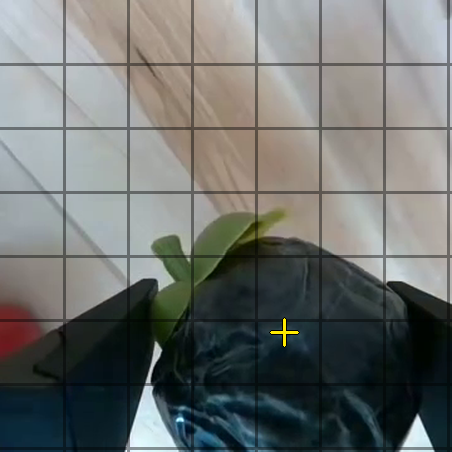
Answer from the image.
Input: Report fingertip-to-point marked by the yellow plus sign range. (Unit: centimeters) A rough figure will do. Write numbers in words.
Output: three centimetres
